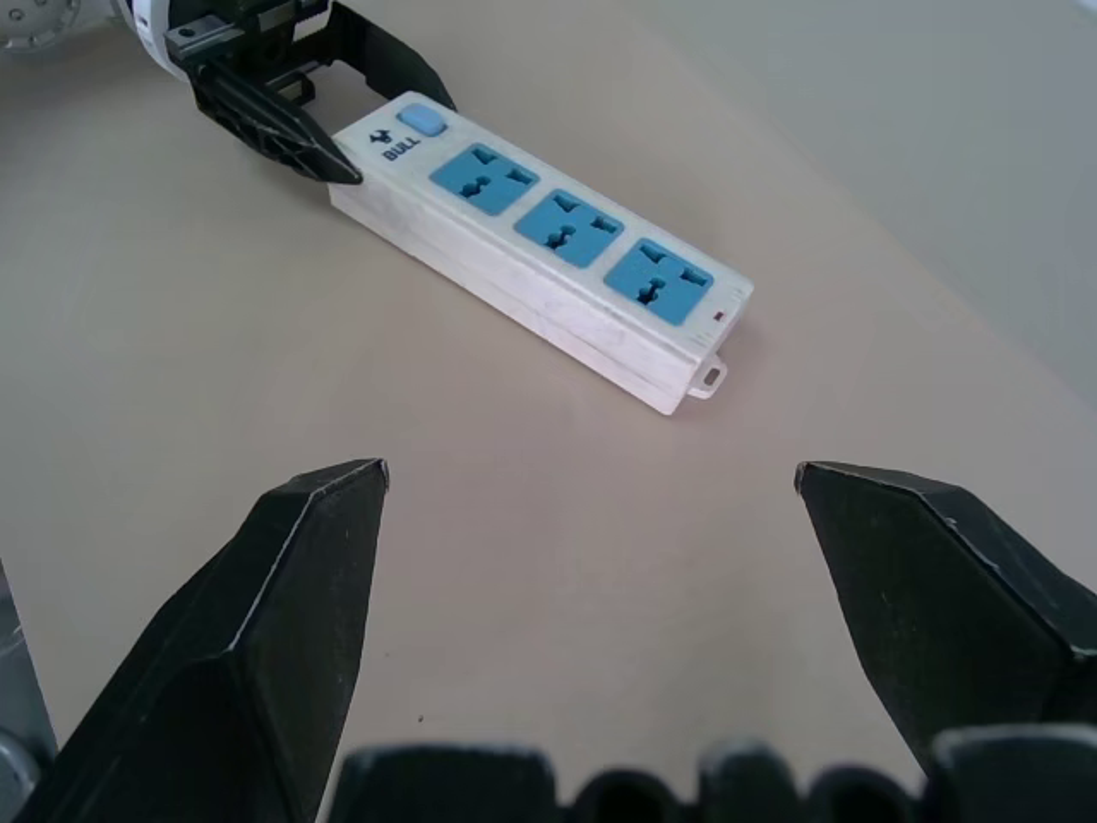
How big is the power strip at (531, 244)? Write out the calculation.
True size ≈ 17.0 cm
Endpoints: (340, 133), (715, 351)
Size in pixels = √((715 − 340)² + (351 − 133)²) = 434 px
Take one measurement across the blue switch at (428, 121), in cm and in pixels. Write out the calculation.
True size ≈ 2.0 cm
Endpoints: (402, 108), (444, 129)
Size in pixels = √((444 − 402)² + (129 − 108)²) = 47 px
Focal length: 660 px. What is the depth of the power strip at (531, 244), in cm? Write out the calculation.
Depth = focal length × true size ÷ size in pixels = 660 × 17.0 ÷ 434 = 25.9 cm
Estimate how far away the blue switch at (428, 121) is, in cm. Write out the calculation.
Depth = focal length × true size ÷ size in pixels = 660 × 2.0 ÷ 47 = 28.1 cm
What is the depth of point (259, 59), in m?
0.270
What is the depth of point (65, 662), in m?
0.174
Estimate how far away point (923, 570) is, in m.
0.072
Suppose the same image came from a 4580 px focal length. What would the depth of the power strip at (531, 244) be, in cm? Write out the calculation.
Depth = focal length × true size ÷ size in pixels = 4580 × 17.0 ÷ 434 = 179.4 cm
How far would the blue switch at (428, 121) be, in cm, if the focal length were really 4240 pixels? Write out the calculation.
Depth = focal length × true size ÷ size in pixels = 4240 × 2.0 ÷ 47 = 180.4 cm
